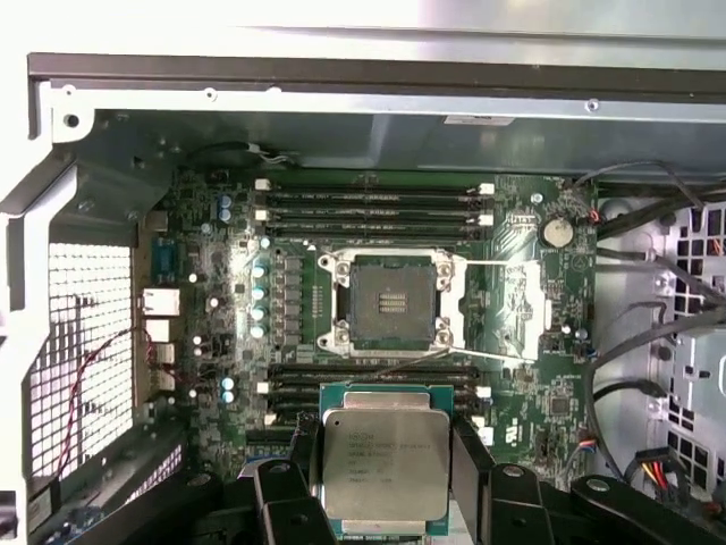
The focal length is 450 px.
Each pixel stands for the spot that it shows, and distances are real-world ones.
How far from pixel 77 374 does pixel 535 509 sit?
0.650 ft

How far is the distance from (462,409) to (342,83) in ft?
0.767

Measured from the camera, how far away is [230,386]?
12.12 inches

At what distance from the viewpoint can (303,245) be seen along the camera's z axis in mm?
313

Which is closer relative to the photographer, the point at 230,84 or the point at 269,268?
the point at 230,84

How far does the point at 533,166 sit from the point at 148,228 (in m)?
0.254

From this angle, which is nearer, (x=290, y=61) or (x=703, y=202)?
(x=290, y=61)

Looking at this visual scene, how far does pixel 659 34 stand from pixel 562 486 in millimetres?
319

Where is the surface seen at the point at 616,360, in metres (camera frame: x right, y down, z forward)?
(0.192, 0.059, 0.334)

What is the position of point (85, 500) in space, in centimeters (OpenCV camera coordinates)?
(-13.2, 10.5, 21.3)

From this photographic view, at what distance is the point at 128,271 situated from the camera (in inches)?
10.77

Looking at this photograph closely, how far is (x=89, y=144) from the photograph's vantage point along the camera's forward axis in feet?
0.592

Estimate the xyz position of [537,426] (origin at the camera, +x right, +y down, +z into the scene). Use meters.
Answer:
(0.127, 0.104, 0.321)

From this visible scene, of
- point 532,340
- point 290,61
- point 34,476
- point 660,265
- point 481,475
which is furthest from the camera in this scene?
point 660,265

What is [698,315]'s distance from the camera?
0.810 feet

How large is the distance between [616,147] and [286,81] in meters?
0.182

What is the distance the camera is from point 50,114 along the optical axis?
0.525 feet

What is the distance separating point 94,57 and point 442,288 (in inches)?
9.11

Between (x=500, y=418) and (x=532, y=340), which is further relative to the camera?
(x=500, y=418)

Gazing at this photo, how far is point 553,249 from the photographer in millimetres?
315

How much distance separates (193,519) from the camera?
0.093 m

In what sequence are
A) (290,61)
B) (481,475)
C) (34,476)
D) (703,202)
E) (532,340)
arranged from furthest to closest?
(703,202) > (532,340) > (34,476) > (290,61) > (481,475)

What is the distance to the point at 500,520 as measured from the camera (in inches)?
3.44
